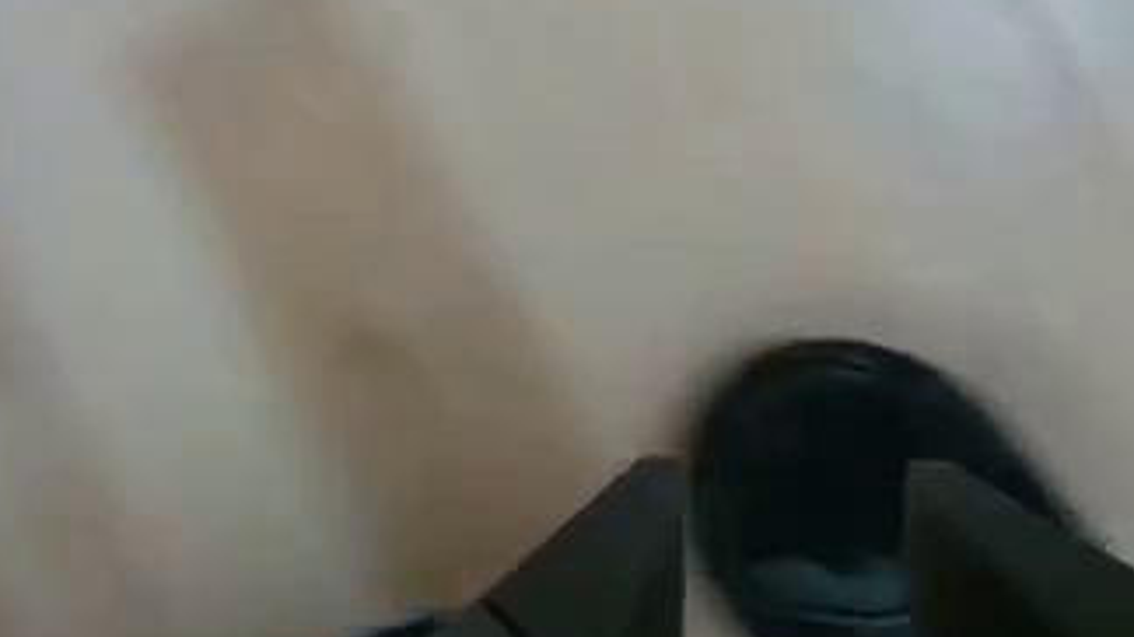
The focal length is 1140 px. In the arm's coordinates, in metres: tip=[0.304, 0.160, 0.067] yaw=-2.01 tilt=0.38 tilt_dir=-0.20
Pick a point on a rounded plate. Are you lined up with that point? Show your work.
Rounded plate: pixel (834, 509)
Going straight down, the gripper lands at: (796, 428)
Error right in the picture ≈ 0.006 m
Error up in the picture ≈ -0.013 m
Picture right, in the arm's axes = (cos(yaw), sin(yaw)) = (cos(-2.01), sin(-2.01)) = (-0.425, -0.905)
Picture up, in the arm's axes = (-sin(yaw), cos(yaw)) = (0.905, -0.425)
Move = error right × picture right + error up × picture up = 0.006 × (-0.425, -0.905) + (-0.013) × (0.905, -0.425) = (-0.014, 0.000) m
Target = tip + move = (0.304, 0.160) + (-0.014, 0.000) = (0.290, 0.160) m
Length of the move = √((-0.014)² + 0.000²) = 0.014 m
Lined up (within 0.02 m)? 0.014 < 0.02, so yes
